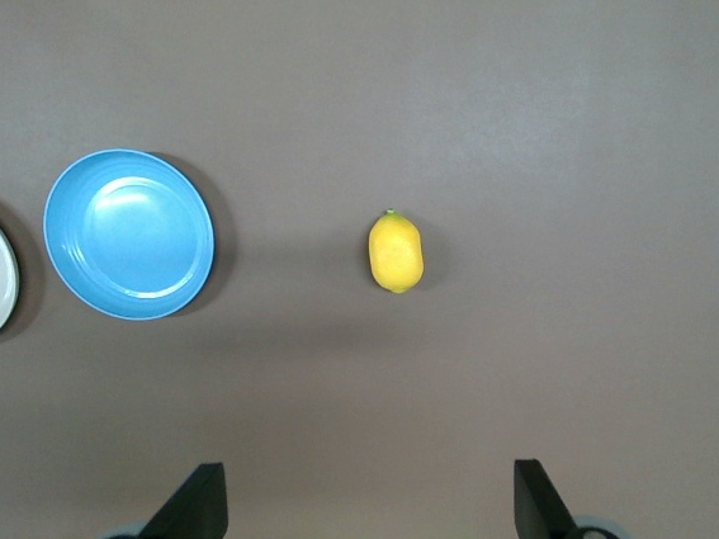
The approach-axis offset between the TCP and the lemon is 37.3 cm.
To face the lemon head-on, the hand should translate 0.6 cm right and 5.4 cm up.
